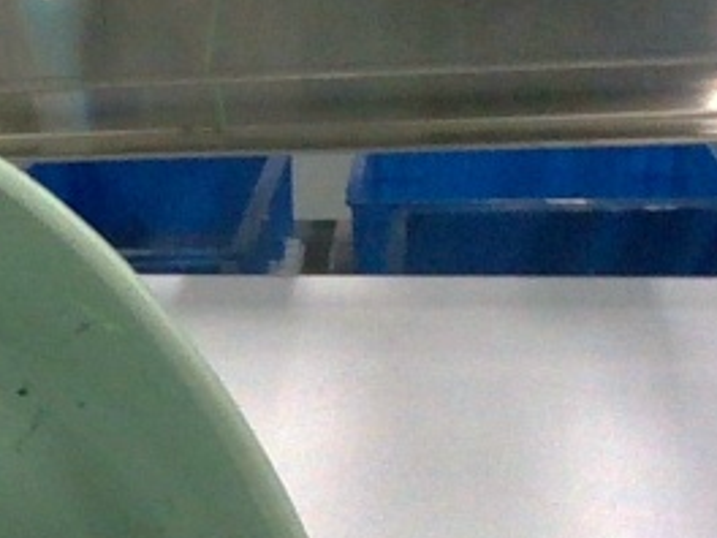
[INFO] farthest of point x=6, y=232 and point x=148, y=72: point x=148, y=72
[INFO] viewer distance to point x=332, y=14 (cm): 44.9
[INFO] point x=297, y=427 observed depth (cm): 45.7
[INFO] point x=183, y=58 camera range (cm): 45.7
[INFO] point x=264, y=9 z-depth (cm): 44.7
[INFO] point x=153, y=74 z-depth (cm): 46.0
